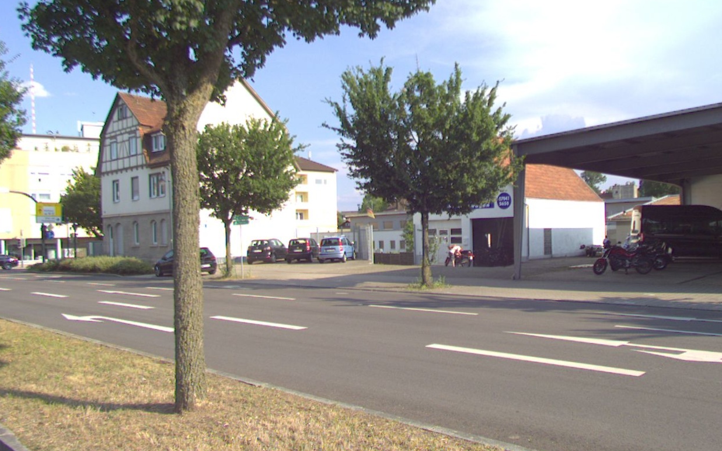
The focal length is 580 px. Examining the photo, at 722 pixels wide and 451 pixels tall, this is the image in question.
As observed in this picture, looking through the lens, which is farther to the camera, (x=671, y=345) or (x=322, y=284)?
(x=322, y=284)

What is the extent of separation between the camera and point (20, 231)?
69.5 m

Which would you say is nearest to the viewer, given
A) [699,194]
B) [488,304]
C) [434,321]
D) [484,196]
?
[434,321]

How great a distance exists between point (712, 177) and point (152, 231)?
3539cm

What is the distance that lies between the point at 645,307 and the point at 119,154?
3826 centimetres

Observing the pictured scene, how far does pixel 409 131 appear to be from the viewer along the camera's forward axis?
727 inches

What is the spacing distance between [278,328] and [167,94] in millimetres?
6791

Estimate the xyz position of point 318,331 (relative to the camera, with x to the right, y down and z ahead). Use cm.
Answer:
(-71, 180, 1016)

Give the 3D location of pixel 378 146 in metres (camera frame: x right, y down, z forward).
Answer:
(0.61, -2.52, 19.11)

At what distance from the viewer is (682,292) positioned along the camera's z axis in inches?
590

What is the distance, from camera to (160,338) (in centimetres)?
998

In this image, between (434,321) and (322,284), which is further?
(322,284)

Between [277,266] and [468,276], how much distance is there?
1653 centimetres

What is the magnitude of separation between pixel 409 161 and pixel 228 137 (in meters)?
10.6

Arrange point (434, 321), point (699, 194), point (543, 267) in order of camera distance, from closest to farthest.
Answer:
1. point (434, 321)
2. point (543, 267)
3. point (699, 194)

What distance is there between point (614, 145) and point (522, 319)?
13367 millimetres

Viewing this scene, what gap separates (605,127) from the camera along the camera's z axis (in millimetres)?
17990

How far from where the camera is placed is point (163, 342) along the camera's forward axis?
9417mm

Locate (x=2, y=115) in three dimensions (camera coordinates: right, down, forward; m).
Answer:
(-7.56, -2.26, 13.05)

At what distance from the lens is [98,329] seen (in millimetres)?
11125

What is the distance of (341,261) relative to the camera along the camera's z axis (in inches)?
1347

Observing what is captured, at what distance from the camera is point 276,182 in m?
25.8

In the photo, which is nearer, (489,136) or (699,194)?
(489,136)
